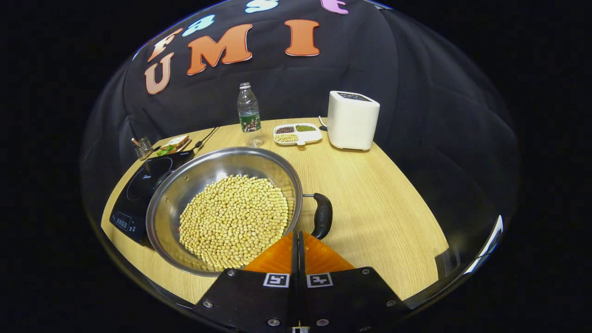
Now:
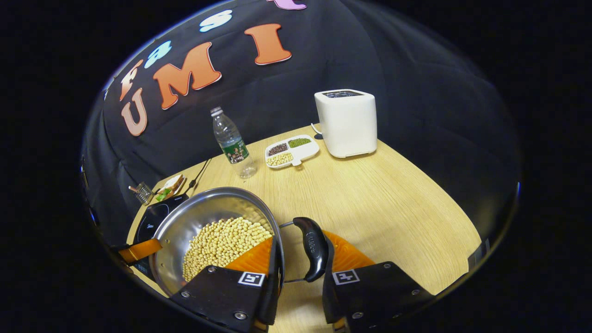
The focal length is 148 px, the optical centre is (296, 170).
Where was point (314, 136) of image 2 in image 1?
[319, 126]
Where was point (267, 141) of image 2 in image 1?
[276, 122]
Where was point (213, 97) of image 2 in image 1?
[237, 74]
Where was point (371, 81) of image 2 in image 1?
[383, 92]
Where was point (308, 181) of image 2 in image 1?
[307, 160]
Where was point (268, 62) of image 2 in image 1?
[297, 54]
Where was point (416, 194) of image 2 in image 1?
[394, 188]
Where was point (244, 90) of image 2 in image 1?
[267, 74]
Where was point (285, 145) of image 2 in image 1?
[292, 128]
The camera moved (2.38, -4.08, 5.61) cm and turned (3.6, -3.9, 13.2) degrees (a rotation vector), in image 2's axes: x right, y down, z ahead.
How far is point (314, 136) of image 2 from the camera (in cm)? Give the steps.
Same point in image 1: (319, 126)
Lens distortion: too large to triangulate
Depth: about 50.1 cm
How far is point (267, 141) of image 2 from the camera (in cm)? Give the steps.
Same point in image 1: (276, 122)
Lens distortion: too large to triangulate
Depth: about 58.3 cm
